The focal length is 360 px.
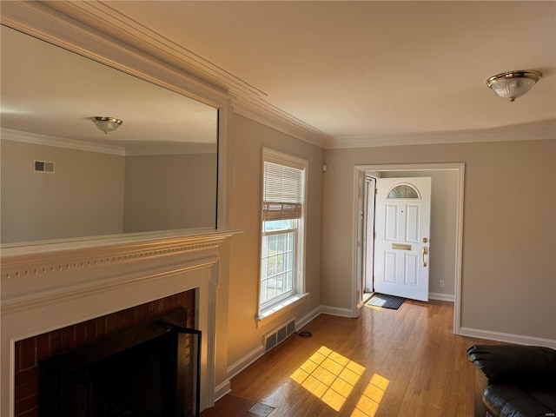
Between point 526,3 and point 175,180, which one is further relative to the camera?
point 175,180

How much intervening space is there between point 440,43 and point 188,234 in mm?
1829

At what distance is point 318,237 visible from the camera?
195 inches

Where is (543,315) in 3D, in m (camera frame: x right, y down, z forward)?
(2.90, 1.17, 3.97)

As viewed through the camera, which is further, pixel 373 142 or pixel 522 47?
pixel 373 142

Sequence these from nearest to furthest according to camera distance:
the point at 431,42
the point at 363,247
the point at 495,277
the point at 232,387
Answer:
the point at 431,42 → the point at 232,387 → the point at 495,277 → the point at 363,247

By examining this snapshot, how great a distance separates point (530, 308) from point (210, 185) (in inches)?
148

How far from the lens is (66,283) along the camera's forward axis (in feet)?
5.34

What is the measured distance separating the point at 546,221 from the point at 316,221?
101 inches

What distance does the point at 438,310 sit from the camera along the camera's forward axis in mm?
5277

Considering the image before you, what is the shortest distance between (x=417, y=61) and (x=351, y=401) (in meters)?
2.49

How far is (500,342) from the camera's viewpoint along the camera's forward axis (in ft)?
13.4

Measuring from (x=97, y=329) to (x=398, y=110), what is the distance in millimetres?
2910

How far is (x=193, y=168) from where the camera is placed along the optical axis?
8.34 ft

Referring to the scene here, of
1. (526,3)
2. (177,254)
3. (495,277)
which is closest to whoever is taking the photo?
(526,3)

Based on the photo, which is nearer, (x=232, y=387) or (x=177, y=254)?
(x=177, y=254)

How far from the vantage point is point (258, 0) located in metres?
1.54

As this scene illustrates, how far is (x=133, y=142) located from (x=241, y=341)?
80.9 inches

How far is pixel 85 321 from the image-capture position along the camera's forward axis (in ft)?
5.84

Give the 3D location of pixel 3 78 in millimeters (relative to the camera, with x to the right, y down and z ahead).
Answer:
(-1070, -506, 1417)

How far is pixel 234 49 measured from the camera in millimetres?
2059

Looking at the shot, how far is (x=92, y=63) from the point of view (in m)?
1.76

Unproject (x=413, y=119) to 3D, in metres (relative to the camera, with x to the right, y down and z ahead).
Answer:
(1.35, -0.89, 3.64)
